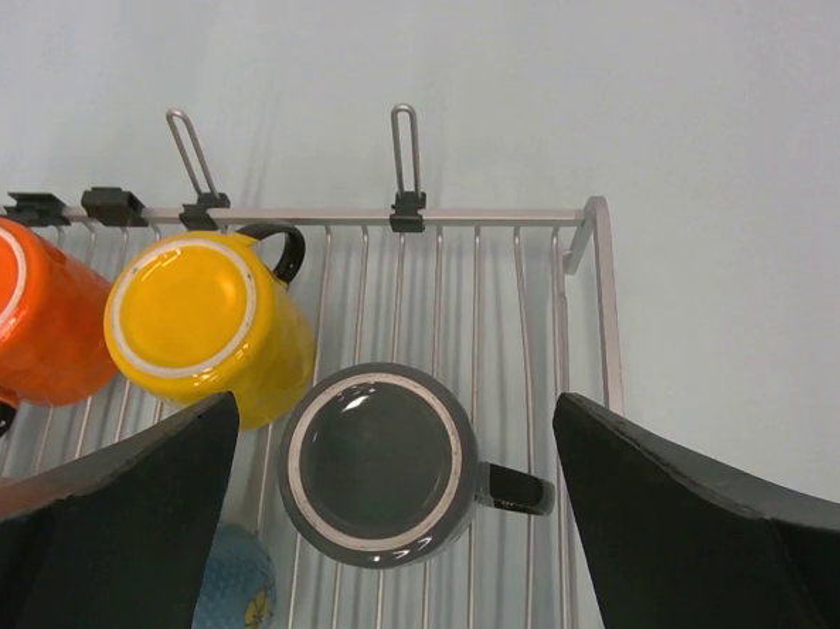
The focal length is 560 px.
To guide a person at the camera from the yellow cup at (204, 322) to the dark mug at (384, 475), do I say go right or left? Right.
A guess about which side of the dark mug at (384, 475) the blue cup at (237, 601) is on turned out incorrect. Which side was guessed, right or left? Right.
